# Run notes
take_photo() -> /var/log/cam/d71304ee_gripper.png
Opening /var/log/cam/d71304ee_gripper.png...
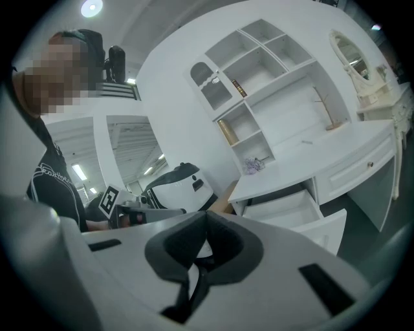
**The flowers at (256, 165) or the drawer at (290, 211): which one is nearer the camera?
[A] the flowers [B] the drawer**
[B]

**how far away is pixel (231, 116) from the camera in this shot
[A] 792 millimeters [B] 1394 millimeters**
[A]

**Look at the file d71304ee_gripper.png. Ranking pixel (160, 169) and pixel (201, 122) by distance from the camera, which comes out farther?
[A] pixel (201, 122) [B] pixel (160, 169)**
[B]

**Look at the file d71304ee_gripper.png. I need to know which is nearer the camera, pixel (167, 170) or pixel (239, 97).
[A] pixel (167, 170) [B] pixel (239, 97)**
[B]

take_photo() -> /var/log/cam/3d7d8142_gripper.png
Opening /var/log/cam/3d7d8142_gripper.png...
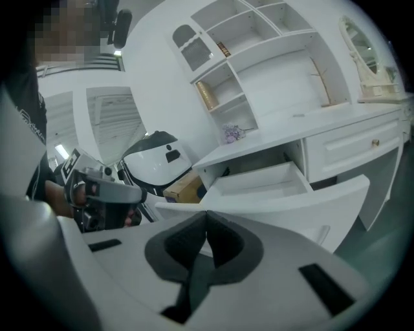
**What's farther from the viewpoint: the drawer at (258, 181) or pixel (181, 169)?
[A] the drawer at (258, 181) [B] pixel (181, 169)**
[B]

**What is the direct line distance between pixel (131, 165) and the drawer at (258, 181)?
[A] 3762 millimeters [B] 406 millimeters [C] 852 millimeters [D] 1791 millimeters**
[C]

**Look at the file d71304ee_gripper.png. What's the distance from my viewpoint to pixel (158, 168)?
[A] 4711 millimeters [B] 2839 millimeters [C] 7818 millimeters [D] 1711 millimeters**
[A]

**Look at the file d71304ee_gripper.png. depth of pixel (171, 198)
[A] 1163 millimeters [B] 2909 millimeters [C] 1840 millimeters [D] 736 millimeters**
[D]

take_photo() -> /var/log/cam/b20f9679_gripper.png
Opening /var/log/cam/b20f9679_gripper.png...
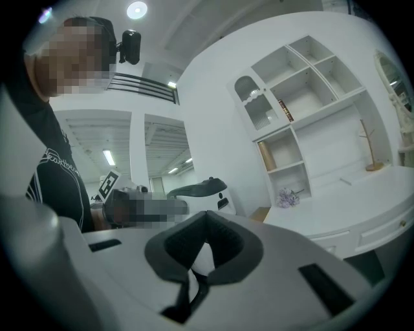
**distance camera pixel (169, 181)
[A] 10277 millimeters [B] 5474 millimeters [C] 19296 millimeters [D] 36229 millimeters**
[B]

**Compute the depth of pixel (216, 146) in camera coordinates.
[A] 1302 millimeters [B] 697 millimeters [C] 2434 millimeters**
[A]

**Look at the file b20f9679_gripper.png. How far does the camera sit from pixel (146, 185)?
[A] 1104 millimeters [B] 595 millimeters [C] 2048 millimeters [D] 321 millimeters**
[A]

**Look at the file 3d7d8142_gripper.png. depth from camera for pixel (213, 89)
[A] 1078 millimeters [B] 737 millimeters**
[B]

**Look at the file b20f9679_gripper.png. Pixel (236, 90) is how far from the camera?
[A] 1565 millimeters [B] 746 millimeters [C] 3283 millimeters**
[B]

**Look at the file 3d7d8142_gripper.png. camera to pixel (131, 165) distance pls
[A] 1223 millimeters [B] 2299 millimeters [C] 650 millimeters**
[C]

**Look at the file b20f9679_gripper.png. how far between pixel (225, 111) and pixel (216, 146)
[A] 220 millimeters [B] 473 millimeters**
[B]

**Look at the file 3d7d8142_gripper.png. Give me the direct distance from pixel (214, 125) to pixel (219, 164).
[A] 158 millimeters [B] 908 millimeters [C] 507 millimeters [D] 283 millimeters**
[D]

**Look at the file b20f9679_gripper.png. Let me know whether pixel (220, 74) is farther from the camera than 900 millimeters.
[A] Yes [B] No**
[A]

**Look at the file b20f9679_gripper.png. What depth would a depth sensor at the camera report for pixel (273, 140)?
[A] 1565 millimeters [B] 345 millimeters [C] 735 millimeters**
[C]

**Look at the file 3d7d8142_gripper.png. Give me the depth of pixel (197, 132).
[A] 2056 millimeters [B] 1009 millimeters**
[B]

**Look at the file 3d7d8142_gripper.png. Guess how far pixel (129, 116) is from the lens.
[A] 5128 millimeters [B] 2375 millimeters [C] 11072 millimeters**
[B]

